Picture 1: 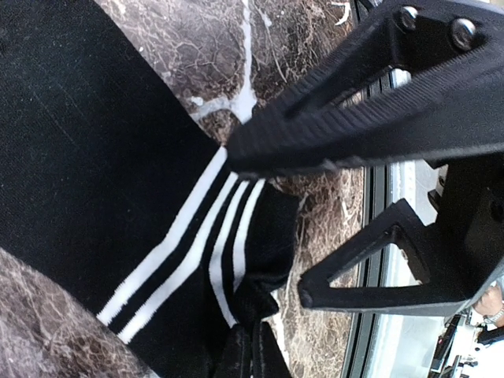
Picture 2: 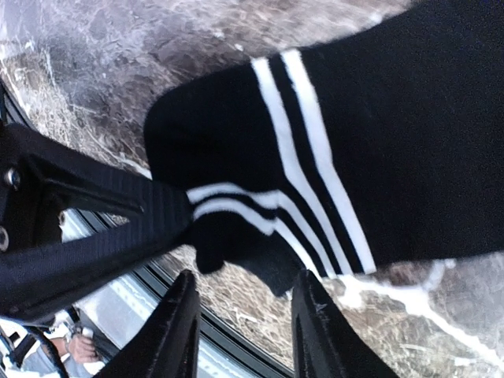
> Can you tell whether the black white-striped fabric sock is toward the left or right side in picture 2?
right
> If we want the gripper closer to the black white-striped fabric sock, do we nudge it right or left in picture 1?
left
